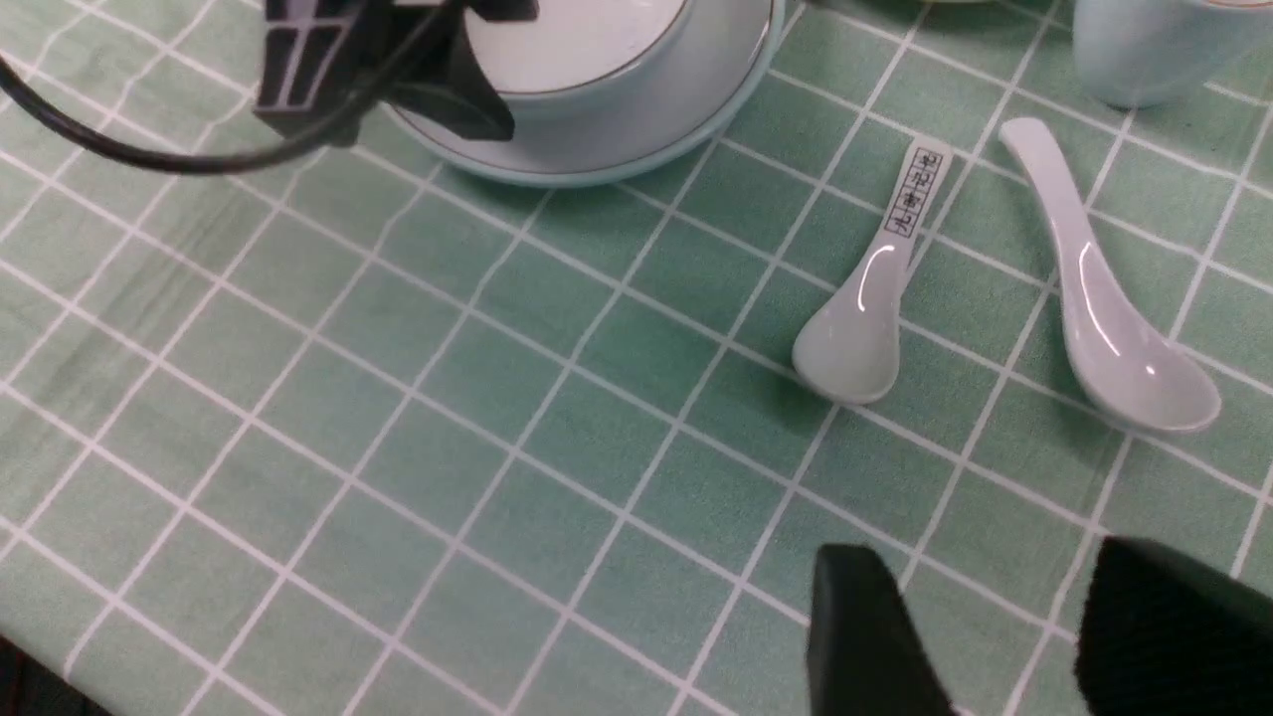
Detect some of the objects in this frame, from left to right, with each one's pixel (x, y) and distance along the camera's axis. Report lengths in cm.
- white plate: [724, 49]; 37.8 cm
- white ceramic spoon: [848, 352]; 33.0 cm
- white ceramic spoon: [1121, 362]; 32.2 cm

